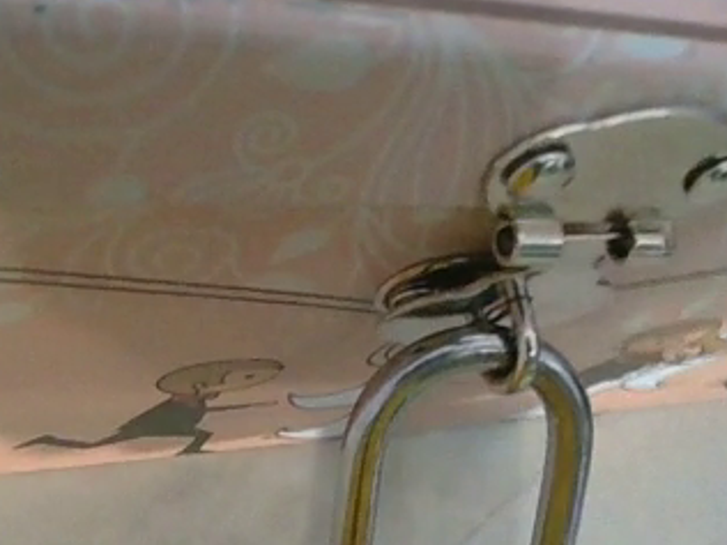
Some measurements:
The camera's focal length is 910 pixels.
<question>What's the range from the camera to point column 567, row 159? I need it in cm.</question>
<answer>Approx. 6.7 cm</answer>
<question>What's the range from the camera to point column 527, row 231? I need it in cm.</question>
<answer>Approx. 7.2 cm</answer>
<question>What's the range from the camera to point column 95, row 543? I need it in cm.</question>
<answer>Approx. 11.0 cm</answer>
